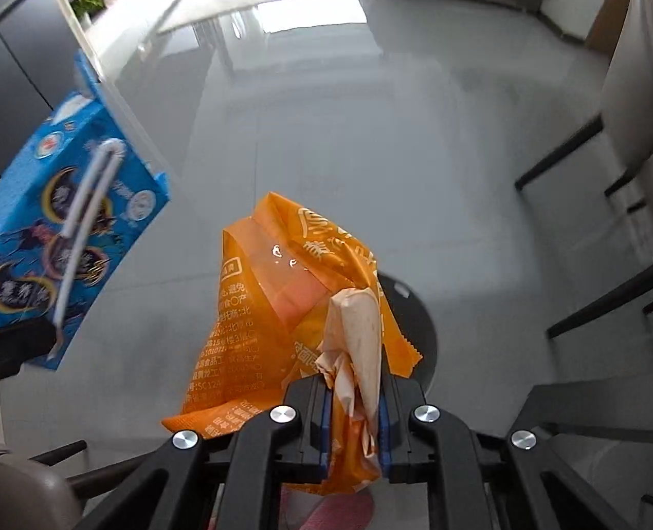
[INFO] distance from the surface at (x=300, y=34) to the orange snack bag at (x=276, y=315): 55.9 inches
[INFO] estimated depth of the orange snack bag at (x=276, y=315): 4.3 inches
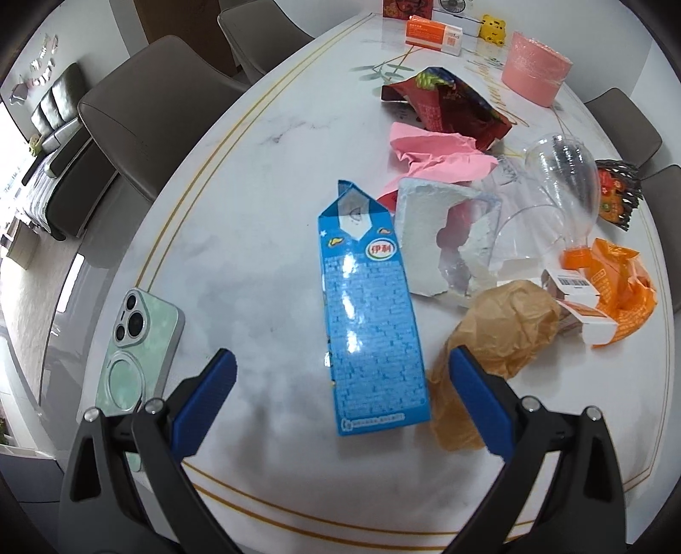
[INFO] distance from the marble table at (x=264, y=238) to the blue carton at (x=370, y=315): 5.1 inches
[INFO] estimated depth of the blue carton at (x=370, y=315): 4.4 inches
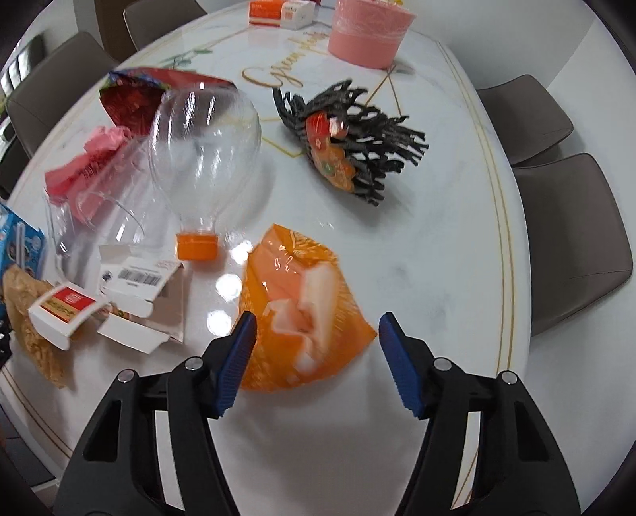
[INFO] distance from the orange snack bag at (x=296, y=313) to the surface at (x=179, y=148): 4.8 inches
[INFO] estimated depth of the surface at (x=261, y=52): 11.7 inches
